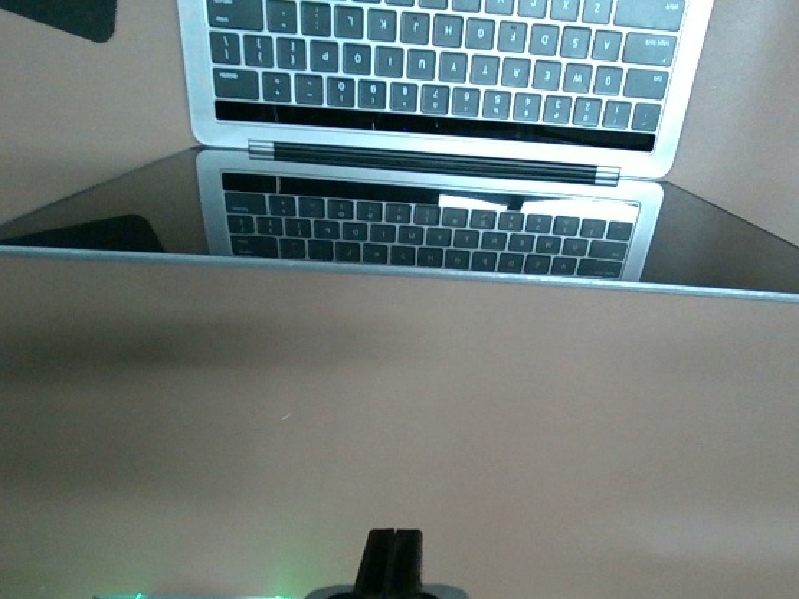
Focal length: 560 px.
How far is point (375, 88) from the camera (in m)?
0.330
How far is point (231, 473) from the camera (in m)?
0.458
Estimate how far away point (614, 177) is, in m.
0.361
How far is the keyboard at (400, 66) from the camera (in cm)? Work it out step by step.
Actual size ~ 27.3 cm
Endpoints: (212, 66), (673, 66)
Size in pixels = 673 - 212 = 461 px
Distance from the camera = focal length * actual size / size in pixels = 560 * 27.3 / 461 = 33.2 cm
